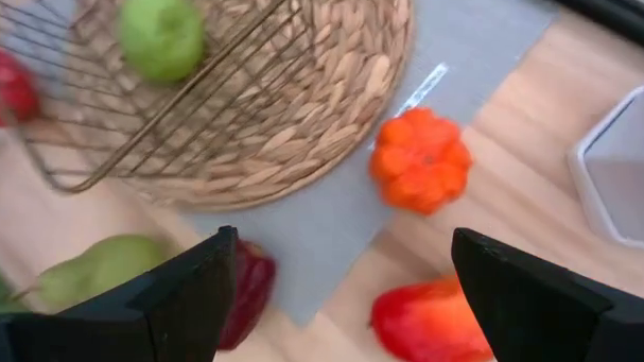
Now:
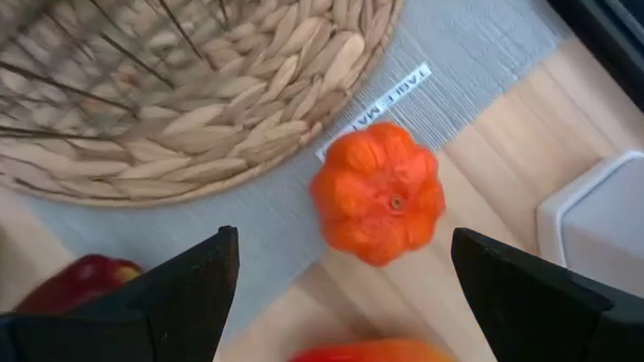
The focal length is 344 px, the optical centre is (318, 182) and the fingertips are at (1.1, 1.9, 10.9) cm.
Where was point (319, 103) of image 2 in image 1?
[365, 109]
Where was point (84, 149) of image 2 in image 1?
[212, 172]
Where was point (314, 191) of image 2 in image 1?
[371, 172]
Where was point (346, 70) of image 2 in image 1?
[379, 82]
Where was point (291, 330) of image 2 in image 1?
[371, 284]
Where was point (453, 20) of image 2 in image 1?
[457, 27]
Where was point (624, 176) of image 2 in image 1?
[636, 107]
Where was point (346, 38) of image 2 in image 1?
[375, 60]
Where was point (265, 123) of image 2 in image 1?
[328, 131]
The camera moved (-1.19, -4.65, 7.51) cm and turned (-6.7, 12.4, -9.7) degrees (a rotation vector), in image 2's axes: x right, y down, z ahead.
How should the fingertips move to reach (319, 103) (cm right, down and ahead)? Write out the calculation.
In image 1: (365, 109)
Lens distortion: small
Without the rotation = (365, 109) rotated by (6.7, -12.4, 9.7) degrees = (306, 70)
Parallax in y = 70 - 103 = -33 px
Pixels from centre = 70 - 182 = -112 px
Depth = (focal length * move down - pixels from centre * move ahead) / parallax = (344 * (-4.65) - (-112) * 7.51) / (-33) = (-1599.6 - (-841.12)) / (-33) = -758.48 / (-33) = 23.0 cm
Right of the camera = (x - centre x) * depth / focal length = (319 - 318) * 23.0 / 344 = 0.1 cm
Down from the camera = (y - centre y) * depth / focal length = (103 - 182) * 23.0 / 344 = -5.3 cm
Offset = (right, down, depth) - fingertips = (0.1, -5.3, 23.0) - (1.1, 1.9, 10.9) = (-1.0, -7.2, 12.1) cm
Between the fingers? no
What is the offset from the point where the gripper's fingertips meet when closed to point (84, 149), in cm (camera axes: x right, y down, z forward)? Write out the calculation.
In image 1: (212, 172)
Lens distortion: small
Without the rotation = (212, 172) rotated by (6.7, -12.4, 9.7) degrees = (129, 102)
Parallax in y = 102 - 149 = -47 px
Pixels from centre = 102 - 182 = -80 px
Depth = (focal length * move down - pixels from centre * move ahead) / parallax = (344 * (-4.65) - (-80) * 7.51) / (-47) = (-1599.6 - (-600.8)) / (-47) = -998.8 / (-47) = 21.3 cm
Right of the camera ≈ -14.7 cm
Down from the camera ≈ -2.1 cm
Offset = (right, down, depth) - fingertips = (-14.7, -2.1, 21.3) - (1.1, 1.9, 10.9) = (-15.8, -4.0, 10.4) cm
Between the fingers? no
